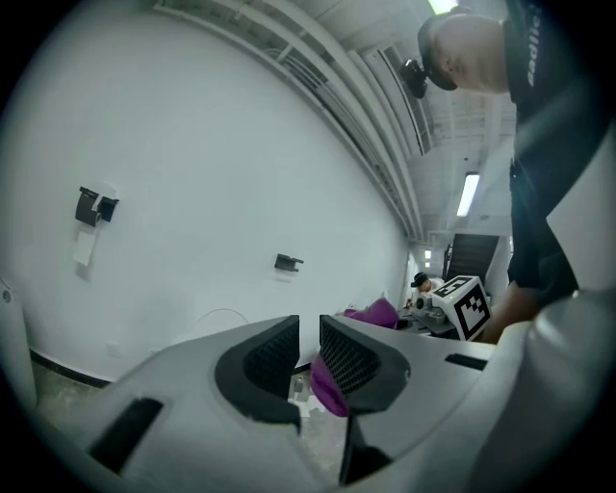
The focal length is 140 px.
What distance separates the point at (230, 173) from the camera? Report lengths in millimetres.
about 709 mm
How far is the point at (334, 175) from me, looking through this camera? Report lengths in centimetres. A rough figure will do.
about 133 cm
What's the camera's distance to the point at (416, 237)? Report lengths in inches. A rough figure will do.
about 132 in
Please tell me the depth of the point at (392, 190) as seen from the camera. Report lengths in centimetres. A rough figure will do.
about 210 cm
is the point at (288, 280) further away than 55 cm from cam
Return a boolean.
true
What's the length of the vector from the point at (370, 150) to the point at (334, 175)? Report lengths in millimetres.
about 720 mm
